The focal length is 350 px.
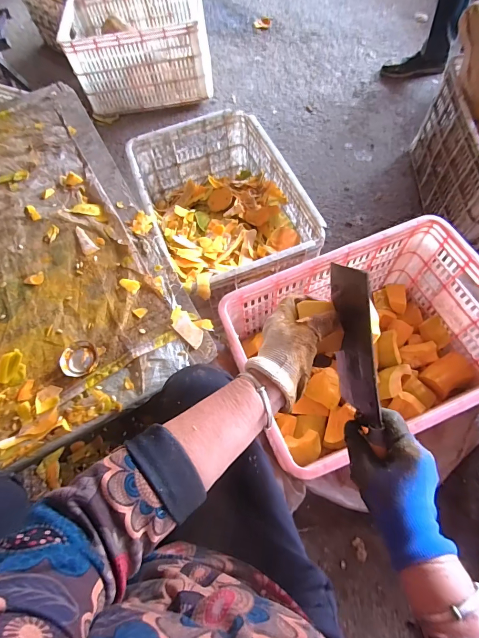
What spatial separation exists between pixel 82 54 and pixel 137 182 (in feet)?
2.491

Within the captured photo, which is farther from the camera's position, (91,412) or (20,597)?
(91,412)

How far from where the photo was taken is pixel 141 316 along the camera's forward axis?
65.4cm

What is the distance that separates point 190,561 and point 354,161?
4.144ft

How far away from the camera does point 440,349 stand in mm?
866

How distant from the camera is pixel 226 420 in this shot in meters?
0.322

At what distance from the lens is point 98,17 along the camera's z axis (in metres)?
1.344

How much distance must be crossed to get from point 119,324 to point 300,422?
0.459 meters

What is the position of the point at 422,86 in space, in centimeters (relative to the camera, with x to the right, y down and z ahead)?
(72.8, -92.5, 136.0)

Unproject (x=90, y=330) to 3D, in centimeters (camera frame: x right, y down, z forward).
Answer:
(-28.1, 2.1, 65.1)

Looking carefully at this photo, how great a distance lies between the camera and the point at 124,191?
0.816 meters

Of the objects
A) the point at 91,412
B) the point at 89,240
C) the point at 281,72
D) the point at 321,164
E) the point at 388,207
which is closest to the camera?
the point at 91,412

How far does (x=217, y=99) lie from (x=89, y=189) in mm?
894

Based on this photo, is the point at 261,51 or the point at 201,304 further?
the point at 261,51

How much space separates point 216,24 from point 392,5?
846 mm

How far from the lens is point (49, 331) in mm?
656

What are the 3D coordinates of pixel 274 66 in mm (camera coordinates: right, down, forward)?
(153, -1103, 1475)

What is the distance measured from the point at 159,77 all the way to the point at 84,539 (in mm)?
1520

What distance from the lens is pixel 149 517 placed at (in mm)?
284

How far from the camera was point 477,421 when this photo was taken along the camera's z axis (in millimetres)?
843

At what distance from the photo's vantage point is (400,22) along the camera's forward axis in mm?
1545

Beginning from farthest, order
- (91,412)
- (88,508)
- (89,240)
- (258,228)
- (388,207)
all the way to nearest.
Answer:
(388,207), (258,228), (89,240), (91,412), (88,508)

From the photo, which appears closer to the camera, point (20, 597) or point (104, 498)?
point (20, 597)
